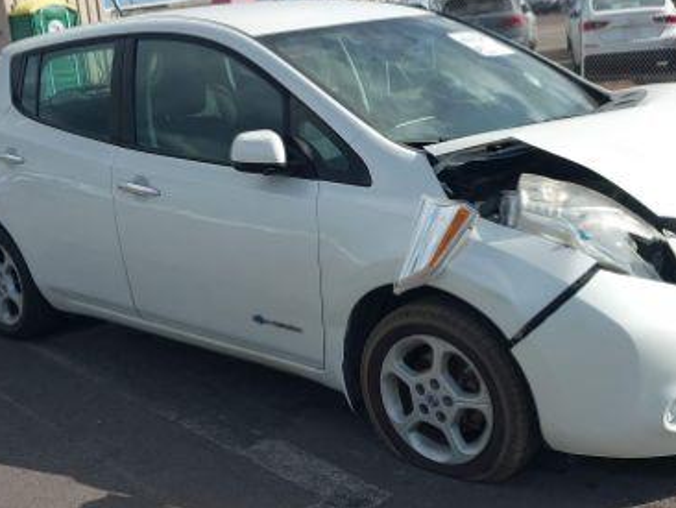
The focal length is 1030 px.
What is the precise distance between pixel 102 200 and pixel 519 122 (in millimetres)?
1975

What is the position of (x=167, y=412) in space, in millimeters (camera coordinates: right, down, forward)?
(-785, 731, 4745)

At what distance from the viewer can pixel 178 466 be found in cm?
418

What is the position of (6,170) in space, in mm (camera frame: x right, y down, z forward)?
(-1769, -441, 5594)

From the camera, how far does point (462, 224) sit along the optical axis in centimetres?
354

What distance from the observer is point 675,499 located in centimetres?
356

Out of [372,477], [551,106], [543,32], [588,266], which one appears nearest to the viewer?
[588,266]

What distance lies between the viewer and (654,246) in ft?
11.5

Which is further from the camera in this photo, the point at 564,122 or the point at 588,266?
the point at 564,122

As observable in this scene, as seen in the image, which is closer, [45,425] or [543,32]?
[45,425]

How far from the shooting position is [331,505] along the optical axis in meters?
3.75

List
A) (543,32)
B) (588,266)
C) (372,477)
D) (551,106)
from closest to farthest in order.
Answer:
1. (588,266)
2. (372,477)
3. (551,106)
4. (543,32)

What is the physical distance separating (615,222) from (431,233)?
2.07 feet

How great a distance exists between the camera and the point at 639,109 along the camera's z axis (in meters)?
4.32

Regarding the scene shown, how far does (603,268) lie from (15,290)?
373 centimetres

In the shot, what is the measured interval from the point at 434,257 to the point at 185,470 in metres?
1.40

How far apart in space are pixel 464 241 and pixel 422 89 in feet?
3.63

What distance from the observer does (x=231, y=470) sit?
411 centimetres

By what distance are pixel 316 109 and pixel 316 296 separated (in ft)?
2.39

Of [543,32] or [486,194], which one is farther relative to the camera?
[543,32]

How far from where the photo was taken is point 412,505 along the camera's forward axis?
368 cm

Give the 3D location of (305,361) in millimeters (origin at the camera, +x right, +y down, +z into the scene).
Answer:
(-132, 438, 4211)

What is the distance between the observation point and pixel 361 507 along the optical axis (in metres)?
3.72
